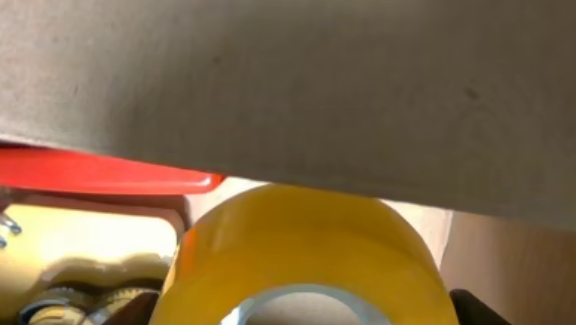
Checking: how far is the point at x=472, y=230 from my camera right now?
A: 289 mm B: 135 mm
B
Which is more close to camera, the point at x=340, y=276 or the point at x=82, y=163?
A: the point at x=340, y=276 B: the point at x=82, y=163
A
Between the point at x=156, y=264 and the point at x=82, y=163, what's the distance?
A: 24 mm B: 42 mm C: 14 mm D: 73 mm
B
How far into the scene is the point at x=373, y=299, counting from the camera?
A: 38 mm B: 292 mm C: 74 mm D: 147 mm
C
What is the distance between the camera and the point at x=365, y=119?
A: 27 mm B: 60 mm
B
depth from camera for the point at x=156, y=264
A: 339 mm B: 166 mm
B
